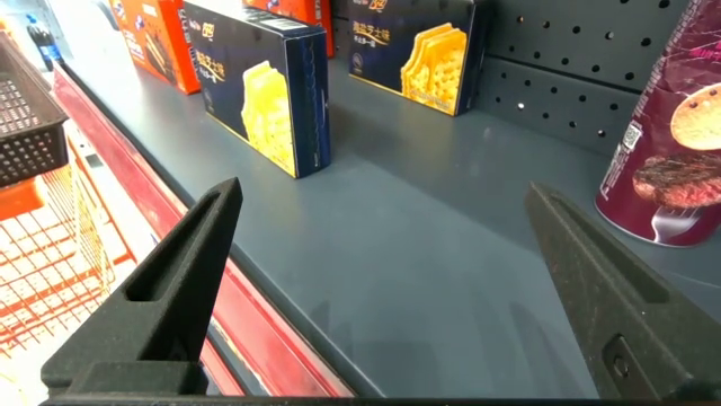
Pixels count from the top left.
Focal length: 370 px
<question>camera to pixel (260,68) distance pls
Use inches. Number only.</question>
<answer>10.1</answer>
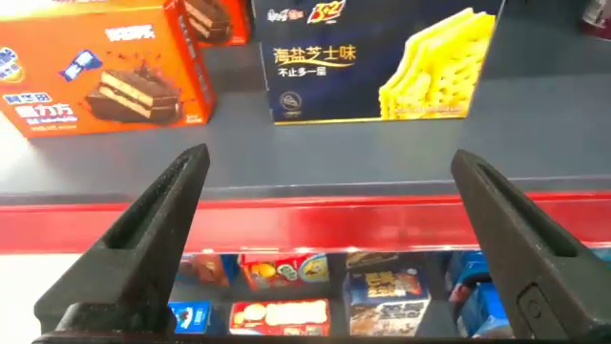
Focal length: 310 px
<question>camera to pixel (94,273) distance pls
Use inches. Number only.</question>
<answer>2.7</answer>
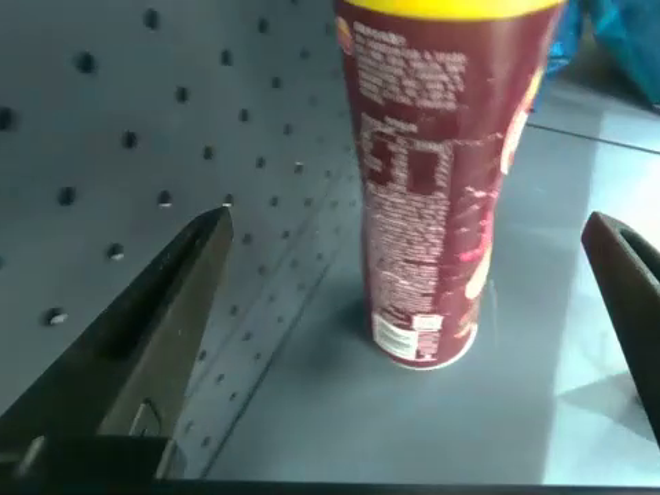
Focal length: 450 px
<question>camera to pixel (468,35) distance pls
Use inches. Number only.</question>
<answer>4.0</answer>
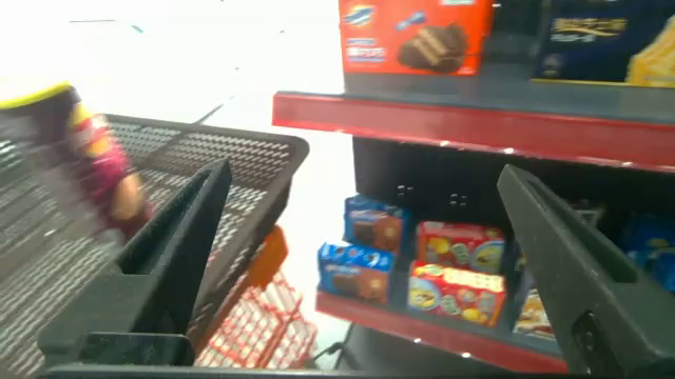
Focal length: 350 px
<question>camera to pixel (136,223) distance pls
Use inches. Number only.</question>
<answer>14.1</answer>
